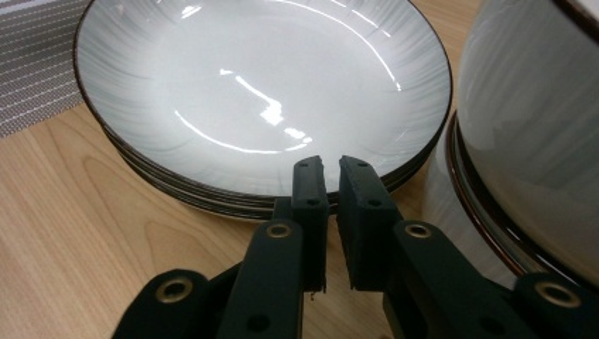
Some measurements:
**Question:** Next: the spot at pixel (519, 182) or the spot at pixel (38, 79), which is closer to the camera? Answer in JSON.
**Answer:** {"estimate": "spot at pixel (519, 182)"}

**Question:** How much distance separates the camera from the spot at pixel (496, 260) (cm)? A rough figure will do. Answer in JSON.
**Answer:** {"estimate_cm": 7}

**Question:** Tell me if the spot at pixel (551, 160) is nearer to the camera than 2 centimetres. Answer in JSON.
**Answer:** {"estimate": false}

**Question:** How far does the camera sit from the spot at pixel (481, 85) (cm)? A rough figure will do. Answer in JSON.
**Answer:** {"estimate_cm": 7}

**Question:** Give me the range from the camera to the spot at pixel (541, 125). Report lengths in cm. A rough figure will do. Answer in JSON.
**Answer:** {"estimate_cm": 6}

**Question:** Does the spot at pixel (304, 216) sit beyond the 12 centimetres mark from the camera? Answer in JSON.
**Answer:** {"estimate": false}

